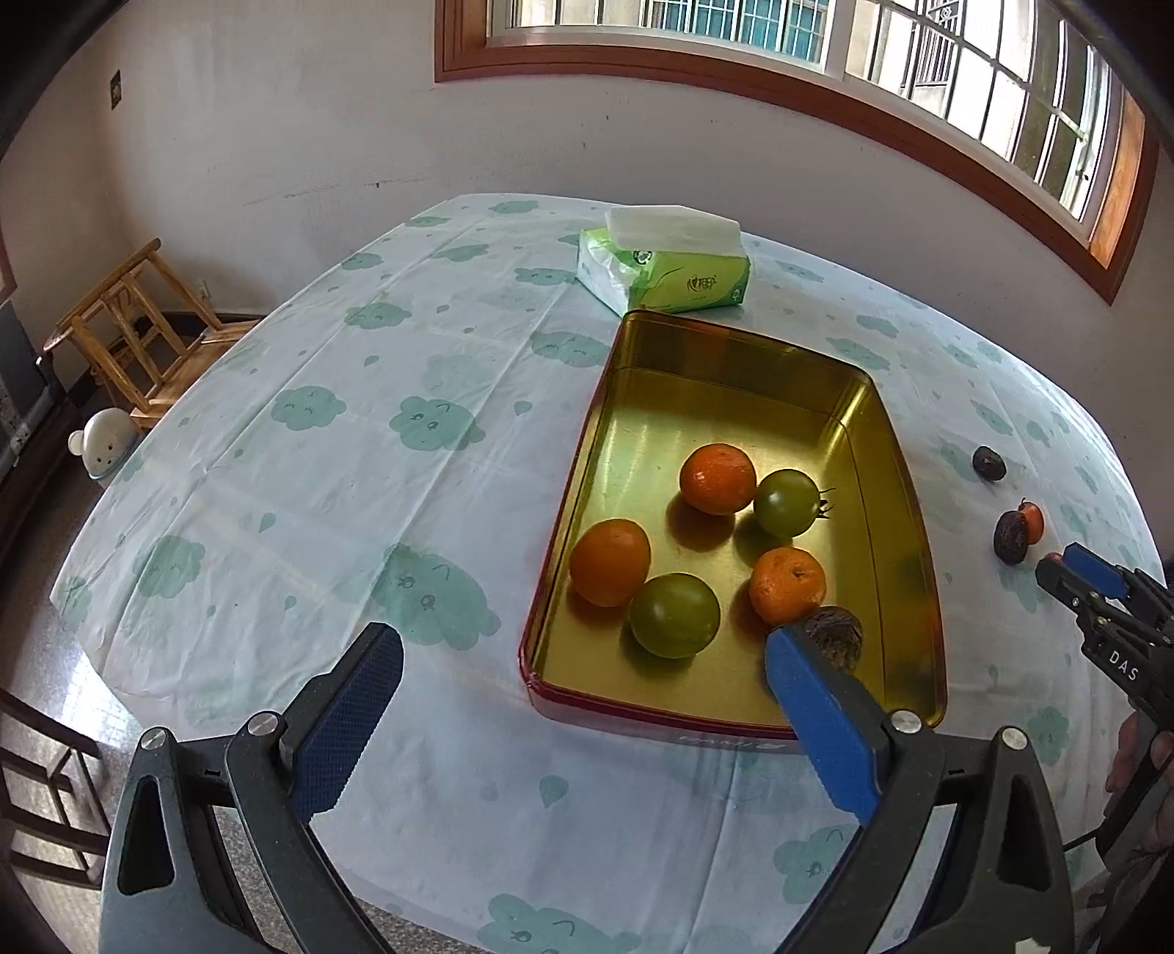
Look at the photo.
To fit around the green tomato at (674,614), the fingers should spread thirty-six millimetres.
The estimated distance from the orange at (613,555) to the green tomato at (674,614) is thirty-six millimetres.
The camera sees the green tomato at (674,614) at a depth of one hundred seventy-two millimetres.
